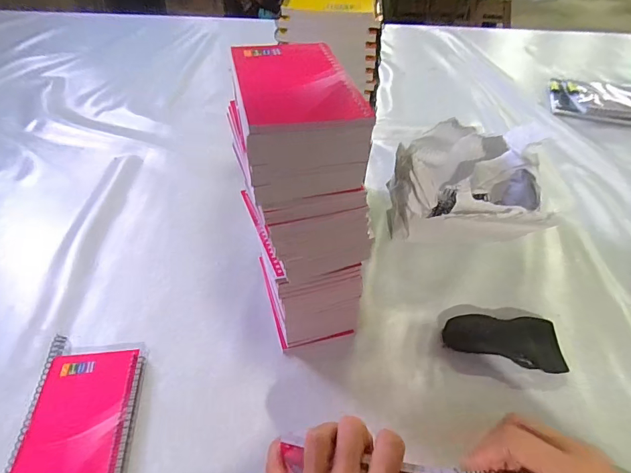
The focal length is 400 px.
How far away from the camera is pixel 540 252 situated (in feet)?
1.765

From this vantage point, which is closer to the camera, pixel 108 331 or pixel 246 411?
pixel 246 411

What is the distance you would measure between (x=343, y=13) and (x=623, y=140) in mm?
652

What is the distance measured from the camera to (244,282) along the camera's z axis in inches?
19.07

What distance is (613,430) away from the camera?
1.225ft

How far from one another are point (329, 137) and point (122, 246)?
1.234 ft

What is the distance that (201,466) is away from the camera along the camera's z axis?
1.131 feet

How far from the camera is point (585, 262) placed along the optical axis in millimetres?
513

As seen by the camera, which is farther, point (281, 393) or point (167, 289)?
point (167, 289)

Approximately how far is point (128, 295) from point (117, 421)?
0.507 feet

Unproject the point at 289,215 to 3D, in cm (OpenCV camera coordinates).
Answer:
(-1.9, -1.5, 28.9)

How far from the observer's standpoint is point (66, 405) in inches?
14.28

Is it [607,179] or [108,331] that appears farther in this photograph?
[607,179]

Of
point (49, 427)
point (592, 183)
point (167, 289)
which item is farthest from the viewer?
point (592, 183)

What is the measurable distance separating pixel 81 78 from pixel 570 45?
1.305 m

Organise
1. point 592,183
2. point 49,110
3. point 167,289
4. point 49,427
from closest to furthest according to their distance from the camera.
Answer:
point 49,427, point 167,289, point 592,183, point 49,110

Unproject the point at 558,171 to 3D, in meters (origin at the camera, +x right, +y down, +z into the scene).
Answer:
(0.388, -0.103, 0.629)

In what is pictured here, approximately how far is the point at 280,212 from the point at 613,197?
0.581m

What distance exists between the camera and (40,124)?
0.701 metres

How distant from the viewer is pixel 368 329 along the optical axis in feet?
1.426

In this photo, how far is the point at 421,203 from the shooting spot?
46.1cm

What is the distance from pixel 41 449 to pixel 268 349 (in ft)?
0.689

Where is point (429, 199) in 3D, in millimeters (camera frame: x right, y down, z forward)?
(131, -42, 454)
